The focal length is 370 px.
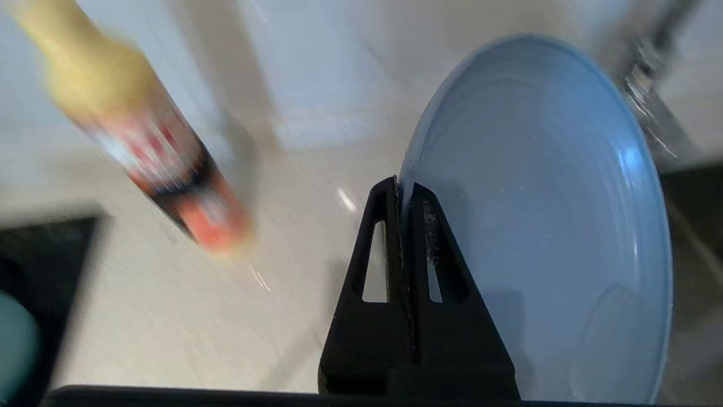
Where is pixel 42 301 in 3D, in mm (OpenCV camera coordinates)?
(-314, 91, 355)

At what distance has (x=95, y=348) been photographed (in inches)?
12.67

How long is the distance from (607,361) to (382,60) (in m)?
0.315

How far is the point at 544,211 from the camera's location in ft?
0.665

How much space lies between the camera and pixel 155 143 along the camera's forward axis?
0.770 feet

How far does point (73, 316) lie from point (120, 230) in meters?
0.097

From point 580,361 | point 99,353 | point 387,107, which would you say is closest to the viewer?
point 580,361

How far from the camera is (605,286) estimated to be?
21.6cm

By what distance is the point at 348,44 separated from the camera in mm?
357

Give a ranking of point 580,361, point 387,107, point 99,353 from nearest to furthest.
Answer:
point 580,361 → point 99,353 → point 387,107

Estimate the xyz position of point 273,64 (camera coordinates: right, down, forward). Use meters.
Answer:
(-0.090, -0.143, 0.366)

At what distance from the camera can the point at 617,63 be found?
1.194ft

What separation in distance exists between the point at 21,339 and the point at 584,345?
1.415 ft

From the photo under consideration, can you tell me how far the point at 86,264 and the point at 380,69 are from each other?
368mm

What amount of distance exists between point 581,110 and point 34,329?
0.474 metres

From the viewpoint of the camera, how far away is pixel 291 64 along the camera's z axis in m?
0.367

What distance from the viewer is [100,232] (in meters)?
0.402

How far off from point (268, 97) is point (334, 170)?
10.8 centimetres

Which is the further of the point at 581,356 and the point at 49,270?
the point at 49,270

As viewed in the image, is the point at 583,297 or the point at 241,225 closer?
the point at 583,297

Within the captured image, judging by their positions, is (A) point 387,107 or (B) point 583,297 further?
(A) point 387,107

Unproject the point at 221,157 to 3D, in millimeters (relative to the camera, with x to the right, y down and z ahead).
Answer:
(-173, -61, 450)

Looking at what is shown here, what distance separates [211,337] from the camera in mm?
322
